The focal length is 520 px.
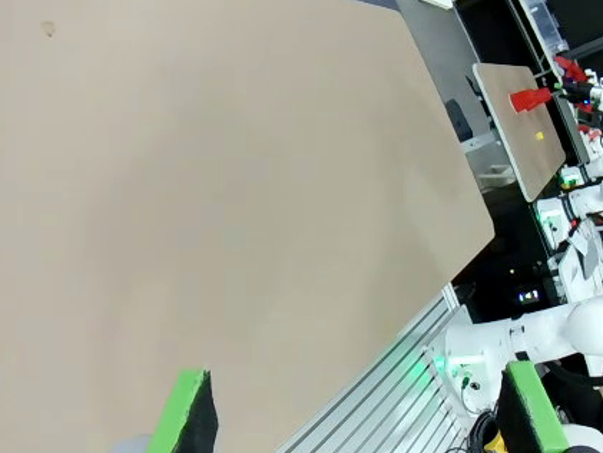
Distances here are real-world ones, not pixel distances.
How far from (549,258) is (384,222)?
1.503 m

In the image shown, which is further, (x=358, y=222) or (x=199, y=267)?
(x=358, y=222)

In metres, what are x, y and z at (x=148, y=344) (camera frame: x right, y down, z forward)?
(-0.142, 0.107, 0.456)

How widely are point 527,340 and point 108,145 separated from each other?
0.883 m

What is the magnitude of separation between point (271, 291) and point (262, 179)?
0.462 feet

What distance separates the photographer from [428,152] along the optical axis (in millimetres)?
1036

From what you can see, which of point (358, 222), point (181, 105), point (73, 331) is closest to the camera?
point (73, 331)

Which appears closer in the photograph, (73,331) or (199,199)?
(73,331)

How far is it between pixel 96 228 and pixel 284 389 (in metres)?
0.266

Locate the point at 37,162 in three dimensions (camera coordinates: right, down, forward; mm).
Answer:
(-238, -57, 425)

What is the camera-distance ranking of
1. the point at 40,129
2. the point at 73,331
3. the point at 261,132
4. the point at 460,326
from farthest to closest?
the point at 460,326 > the point at 261,132 > the point at 40,129 > the point at 73,331

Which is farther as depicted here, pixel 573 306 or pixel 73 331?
pixel 573 306

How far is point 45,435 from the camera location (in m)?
0.355

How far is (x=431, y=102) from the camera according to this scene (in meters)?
1.146

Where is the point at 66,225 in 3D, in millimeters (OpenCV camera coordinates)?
(-209, -1, 431)

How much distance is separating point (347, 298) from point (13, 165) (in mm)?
449

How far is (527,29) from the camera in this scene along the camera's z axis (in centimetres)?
400.8

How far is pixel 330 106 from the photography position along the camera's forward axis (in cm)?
80.9

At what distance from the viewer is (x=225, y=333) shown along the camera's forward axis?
52.7 cm

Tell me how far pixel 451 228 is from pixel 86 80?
2.449ft

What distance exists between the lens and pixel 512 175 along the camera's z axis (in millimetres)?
2575

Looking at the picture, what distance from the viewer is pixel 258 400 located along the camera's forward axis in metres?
0.526

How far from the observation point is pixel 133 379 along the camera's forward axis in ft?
1.419
